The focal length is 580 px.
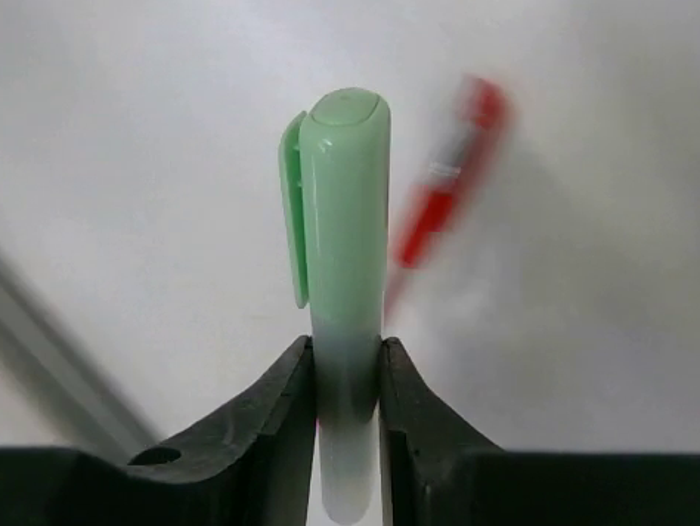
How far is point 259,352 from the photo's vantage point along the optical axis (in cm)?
26.7

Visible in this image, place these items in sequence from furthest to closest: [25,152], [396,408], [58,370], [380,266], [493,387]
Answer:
[58,370] → [25,152] → [493,387] → [380,266] → [396,408]

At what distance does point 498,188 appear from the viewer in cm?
19.2

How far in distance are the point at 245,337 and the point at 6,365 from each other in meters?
0.18

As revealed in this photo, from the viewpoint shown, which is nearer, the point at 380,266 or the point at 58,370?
the point at 380,266

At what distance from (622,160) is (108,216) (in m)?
0.22

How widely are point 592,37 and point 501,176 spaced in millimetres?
49

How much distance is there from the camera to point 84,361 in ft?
1.08

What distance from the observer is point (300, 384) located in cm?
10.8

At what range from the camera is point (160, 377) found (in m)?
0.30

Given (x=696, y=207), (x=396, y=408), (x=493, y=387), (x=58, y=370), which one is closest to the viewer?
(x=396, y=408)

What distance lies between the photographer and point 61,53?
9.80 inches

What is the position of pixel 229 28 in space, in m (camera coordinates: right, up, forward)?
(-0.043, 0.084, 0.212)

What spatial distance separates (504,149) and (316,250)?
9.9 cm

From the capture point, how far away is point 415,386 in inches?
4.21

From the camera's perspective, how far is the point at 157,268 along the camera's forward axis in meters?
0.27

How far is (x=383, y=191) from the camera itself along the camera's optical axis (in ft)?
0.35

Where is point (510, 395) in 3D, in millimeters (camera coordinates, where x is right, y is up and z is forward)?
(62, -51, 220)

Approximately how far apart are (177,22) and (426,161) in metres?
0.11

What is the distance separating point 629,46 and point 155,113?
177 millimetres

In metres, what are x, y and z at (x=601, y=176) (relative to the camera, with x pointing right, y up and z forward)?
(0.078, 0.027, 0.177)

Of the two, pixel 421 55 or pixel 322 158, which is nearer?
pixel 322 158

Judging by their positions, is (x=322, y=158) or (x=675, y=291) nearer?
(x=322, y=158)
